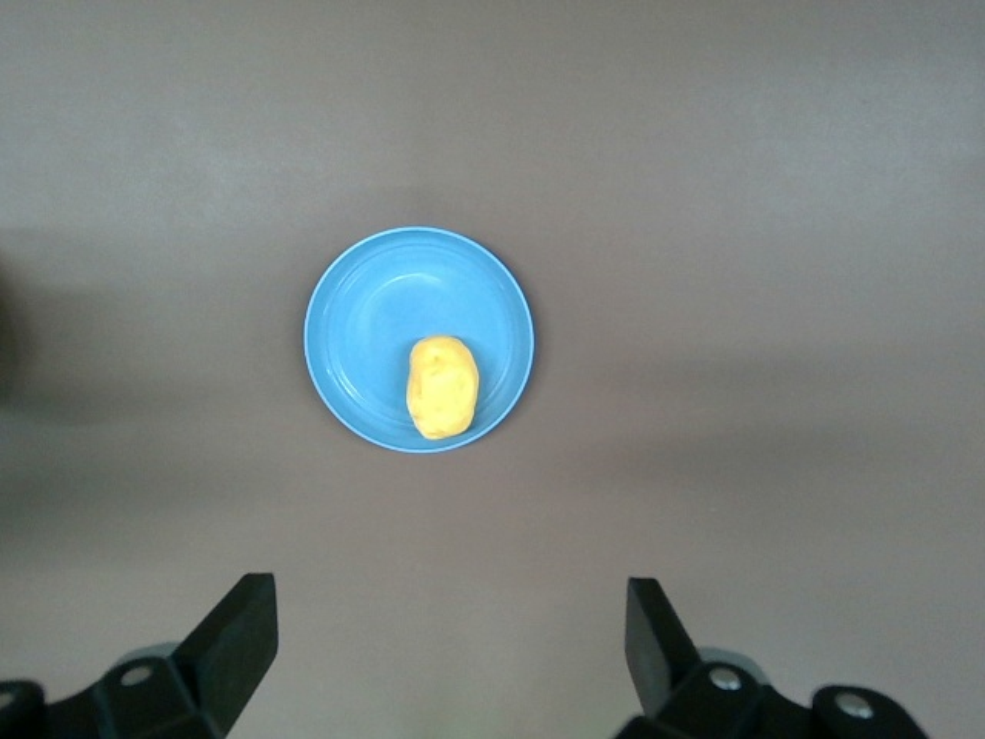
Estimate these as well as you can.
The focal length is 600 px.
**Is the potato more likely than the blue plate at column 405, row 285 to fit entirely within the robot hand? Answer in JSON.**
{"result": "yes"}

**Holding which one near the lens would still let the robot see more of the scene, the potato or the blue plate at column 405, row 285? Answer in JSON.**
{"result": "the potato"}

